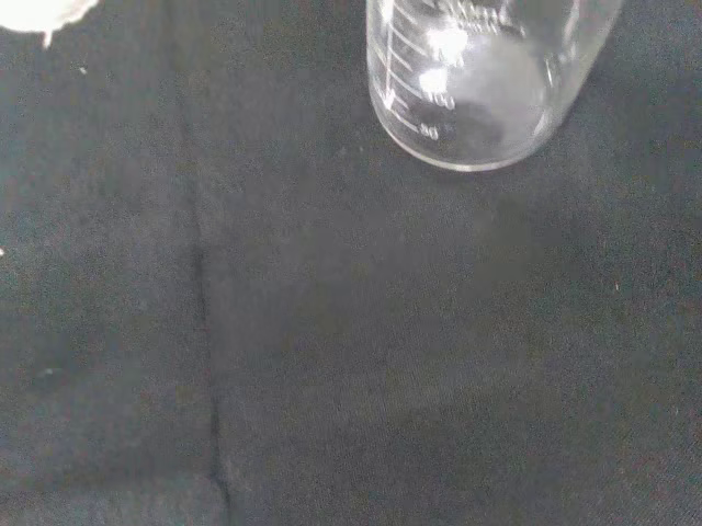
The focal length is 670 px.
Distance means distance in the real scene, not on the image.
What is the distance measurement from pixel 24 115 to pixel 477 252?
152 mm

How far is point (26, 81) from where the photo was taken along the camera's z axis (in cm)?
22.5

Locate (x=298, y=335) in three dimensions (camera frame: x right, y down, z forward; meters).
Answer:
(-0.016, 0.021, 0.193)

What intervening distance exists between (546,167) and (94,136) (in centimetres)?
14.4

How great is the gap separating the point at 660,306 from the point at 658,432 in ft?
0.119

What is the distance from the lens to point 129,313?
196mm

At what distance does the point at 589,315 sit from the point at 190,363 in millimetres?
115

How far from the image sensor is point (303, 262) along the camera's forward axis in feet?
0.660

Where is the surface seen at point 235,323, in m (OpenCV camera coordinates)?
(-0.035, 0.017, 0.195)

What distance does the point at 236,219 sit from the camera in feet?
0.677

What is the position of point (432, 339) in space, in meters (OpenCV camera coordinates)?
(0.023, 0.022, 0.192)

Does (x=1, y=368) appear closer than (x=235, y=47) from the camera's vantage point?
Yes

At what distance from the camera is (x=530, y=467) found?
0.590ft

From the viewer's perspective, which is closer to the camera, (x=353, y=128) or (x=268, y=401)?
(x=268, y=401)

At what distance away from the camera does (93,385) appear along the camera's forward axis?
7.44 inches

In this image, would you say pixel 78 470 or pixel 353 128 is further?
pixel 353 128

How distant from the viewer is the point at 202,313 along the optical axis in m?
0.196

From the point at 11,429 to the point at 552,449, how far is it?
0.147 metres

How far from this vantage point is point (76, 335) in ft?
0.636

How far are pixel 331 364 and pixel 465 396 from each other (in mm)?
38

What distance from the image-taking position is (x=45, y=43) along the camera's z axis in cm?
23.0
